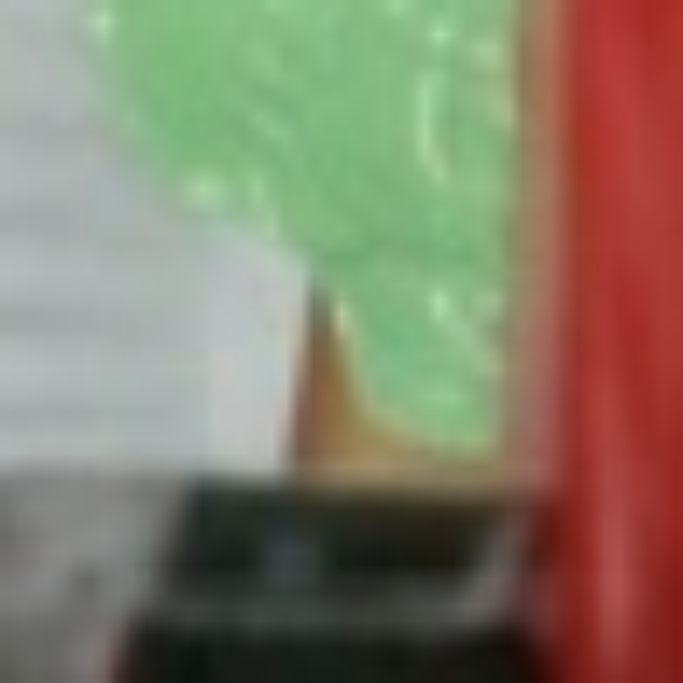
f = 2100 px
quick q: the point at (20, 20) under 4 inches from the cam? no
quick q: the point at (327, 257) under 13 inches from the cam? yes
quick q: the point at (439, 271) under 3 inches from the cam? no
